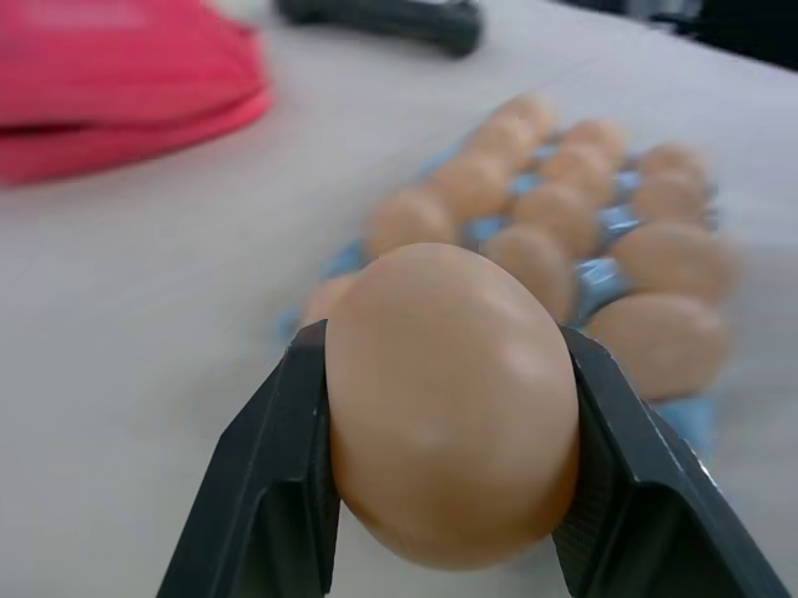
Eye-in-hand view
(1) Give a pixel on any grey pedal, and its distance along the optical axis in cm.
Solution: I'd need a view that shows the grey pedal, and this one doesn't.
